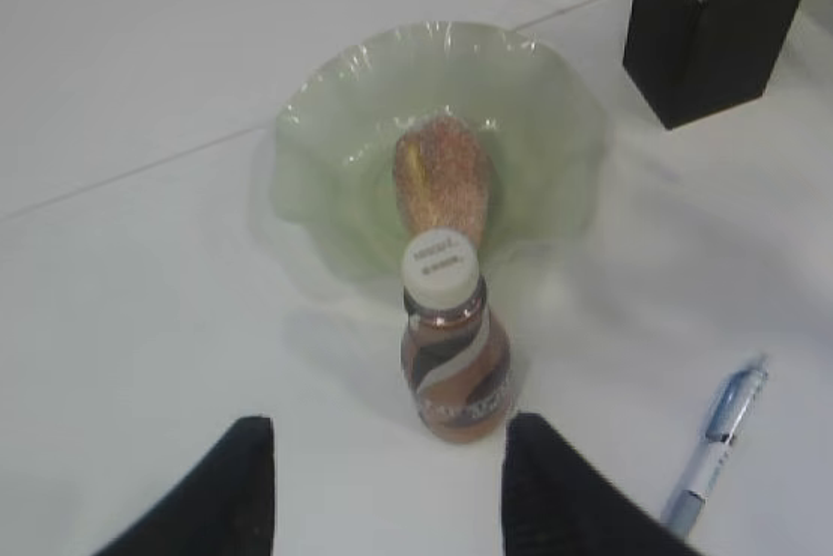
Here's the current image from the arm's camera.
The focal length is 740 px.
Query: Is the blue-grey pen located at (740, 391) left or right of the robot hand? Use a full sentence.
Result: To line up with the blue-grey pen located at (740, 391), the gripper must shift right.
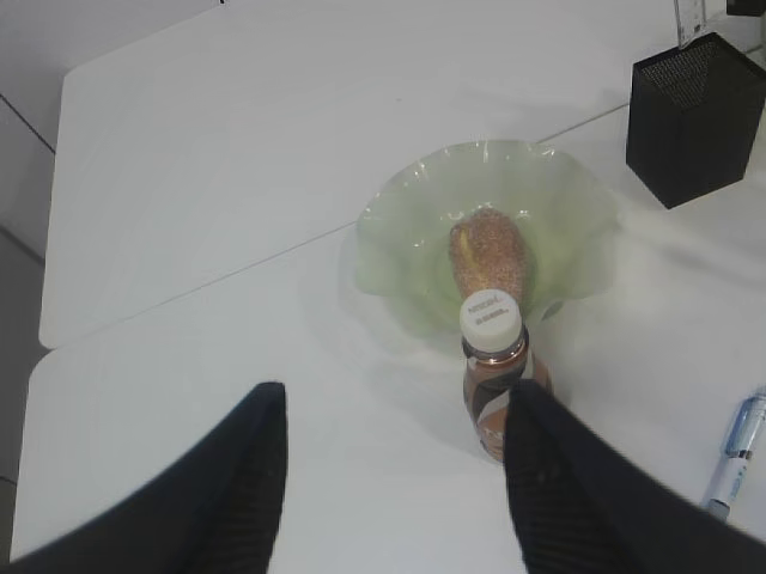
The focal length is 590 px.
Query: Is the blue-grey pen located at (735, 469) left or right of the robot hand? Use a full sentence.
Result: To line up with the blue-grey pen located at (735, 469), the gripper must shift right.
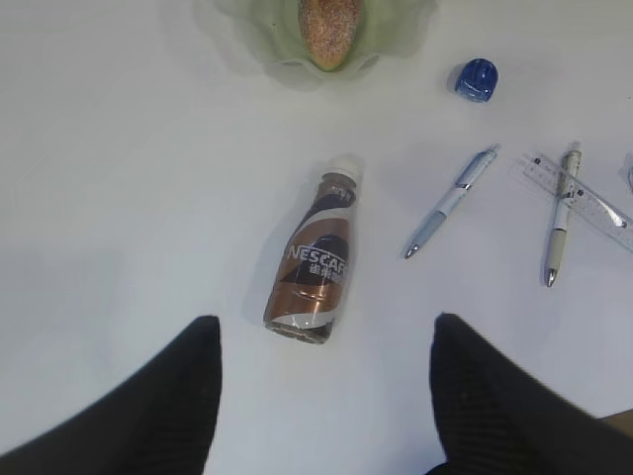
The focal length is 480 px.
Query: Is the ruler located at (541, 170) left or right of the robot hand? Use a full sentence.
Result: To line up with the ruler located at (541, 170), the gripper must shift right.
